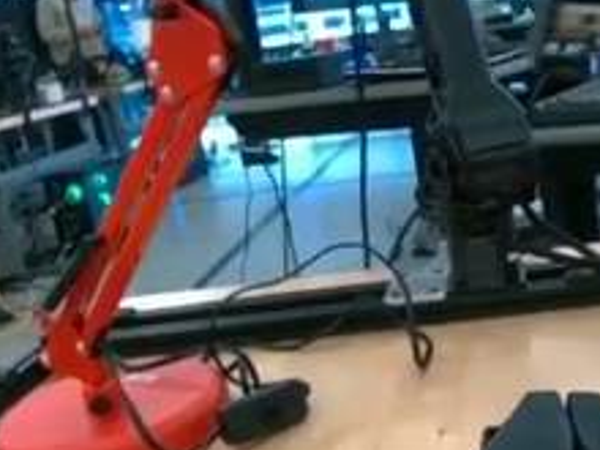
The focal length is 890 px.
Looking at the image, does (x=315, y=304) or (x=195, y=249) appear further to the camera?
(x=195, y=249)

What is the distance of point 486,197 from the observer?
0.684m

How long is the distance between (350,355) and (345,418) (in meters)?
0.105

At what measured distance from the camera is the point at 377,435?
52.9 cm

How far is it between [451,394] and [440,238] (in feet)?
0.686

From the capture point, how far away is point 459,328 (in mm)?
674

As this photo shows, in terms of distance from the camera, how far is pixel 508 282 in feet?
2.293

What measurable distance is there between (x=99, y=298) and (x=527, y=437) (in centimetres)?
48.6

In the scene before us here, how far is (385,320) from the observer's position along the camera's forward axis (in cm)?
70.4

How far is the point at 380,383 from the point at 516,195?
19.5 centimetres

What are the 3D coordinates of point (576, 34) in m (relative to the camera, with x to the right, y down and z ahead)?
(0.123, -0.086, 0.383)

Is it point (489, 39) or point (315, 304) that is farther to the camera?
point (315, 304)

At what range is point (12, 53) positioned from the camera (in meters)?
4.525

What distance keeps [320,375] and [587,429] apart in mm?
557

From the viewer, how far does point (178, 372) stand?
2.048 feet

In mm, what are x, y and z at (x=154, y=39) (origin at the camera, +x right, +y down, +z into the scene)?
(-68, -90, 460)

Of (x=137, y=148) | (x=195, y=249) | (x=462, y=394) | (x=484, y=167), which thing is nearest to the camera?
(x=137, y=148)

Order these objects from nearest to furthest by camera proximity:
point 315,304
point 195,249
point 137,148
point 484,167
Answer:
point 137,148, point 484,167, point 315,304, point 195,249

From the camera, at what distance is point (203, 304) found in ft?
2.656

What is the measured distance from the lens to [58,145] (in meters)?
4.888

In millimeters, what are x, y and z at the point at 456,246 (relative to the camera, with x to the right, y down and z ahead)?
(127, 18, 705)

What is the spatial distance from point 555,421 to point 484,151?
58.9cm
